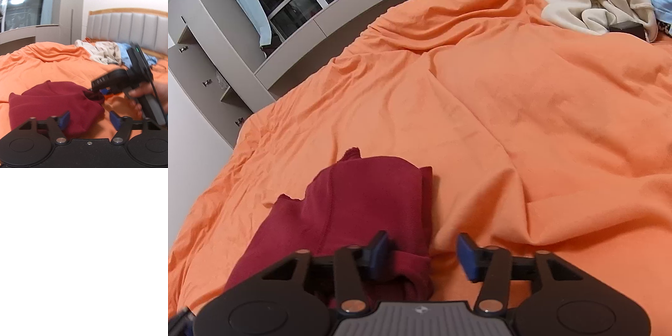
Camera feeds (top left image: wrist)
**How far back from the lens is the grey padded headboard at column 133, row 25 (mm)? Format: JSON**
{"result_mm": 872}

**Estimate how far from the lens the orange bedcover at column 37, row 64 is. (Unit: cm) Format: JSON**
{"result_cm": 64.6}

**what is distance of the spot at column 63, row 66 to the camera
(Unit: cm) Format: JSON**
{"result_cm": 56.9}

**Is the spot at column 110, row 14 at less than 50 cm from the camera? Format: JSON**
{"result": false}

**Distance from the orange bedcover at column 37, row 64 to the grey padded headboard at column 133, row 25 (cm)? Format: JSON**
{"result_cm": 108.9}

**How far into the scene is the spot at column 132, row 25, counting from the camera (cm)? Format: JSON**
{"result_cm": 88.1}

